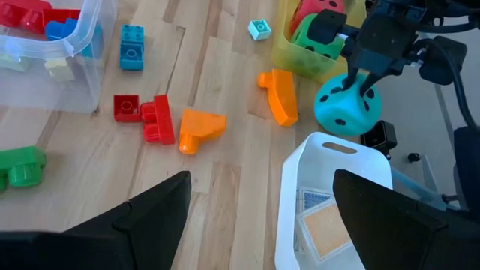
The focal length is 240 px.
Fingertips to the orange block at (275, 81): how far in cm?

32.5 cm.

Fingertips to the yellow tray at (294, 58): how far in cm?

37.3 cm.

Fingertips to the green die at (331, 49): how far in cm?

38.1 cm.

